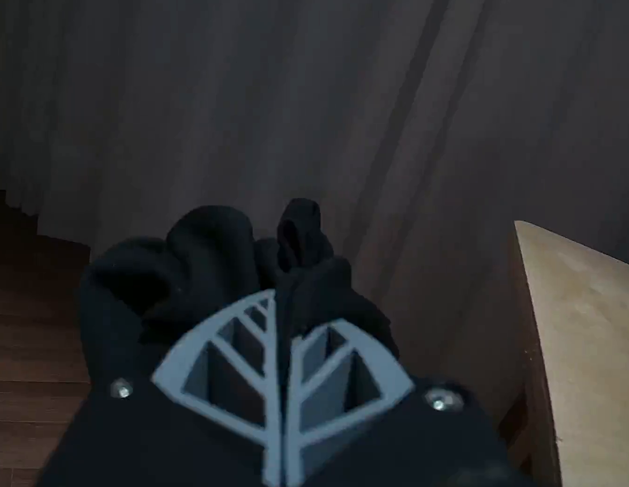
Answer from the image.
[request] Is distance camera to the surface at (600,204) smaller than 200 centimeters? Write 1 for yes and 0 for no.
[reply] 1
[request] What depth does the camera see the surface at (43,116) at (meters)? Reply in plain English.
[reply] The range from the camera to the surface at (43,116) is 1.274 meters.
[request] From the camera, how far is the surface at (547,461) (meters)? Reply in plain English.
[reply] In this image, the depth of the surface at (547,461) is roughly 0.167 meters.
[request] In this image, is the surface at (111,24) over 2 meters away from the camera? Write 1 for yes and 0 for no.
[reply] 0
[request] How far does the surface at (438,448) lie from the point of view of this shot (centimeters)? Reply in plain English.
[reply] The surface at (438,448) lies at roughly 6.8 centimeters from the camera.
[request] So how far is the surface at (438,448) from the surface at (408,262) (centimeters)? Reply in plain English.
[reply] The actual distance between the surface at (438,448) and the surface at (408,262) is close to 97.4 centimeters.
